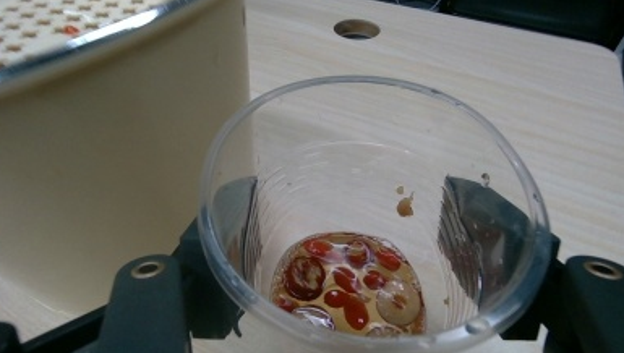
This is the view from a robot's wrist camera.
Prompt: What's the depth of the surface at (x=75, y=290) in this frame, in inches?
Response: about 5.4 in

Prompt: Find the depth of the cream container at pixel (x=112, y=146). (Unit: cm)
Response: about 10.4 cm

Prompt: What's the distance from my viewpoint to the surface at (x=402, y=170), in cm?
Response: about 13.1 cm

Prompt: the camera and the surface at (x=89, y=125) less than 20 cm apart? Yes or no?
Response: yes

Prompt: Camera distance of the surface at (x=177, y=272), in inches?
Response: about 2.6 in

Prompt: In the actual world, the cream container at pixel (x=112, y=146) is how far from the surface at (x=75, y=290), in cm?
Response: about 7.1 cm

